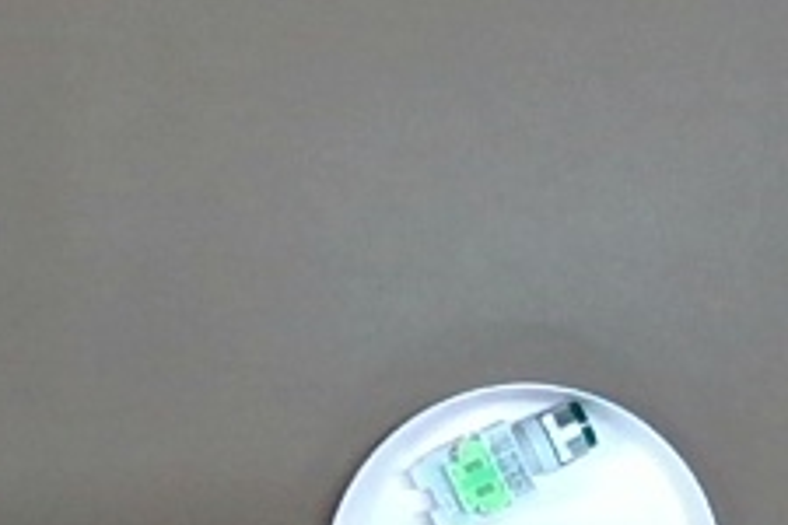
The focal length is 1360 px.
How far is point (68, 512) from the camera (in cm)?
62.8
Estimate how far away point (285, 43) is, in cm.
63.3
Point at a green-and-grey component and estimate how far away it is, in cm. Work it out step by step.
Location: (488, 470)
Endpoints: (433, 501), (589, 422)
Size in pixels = √((589 - 433)² + (501 - 422)²) = 175 px
True size ≈ 7.9 cm
Distance = focal length · true size / size in pixels = 1360 · 7.9 / 175 = 61.4 cm
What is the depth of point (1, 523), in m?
0.627
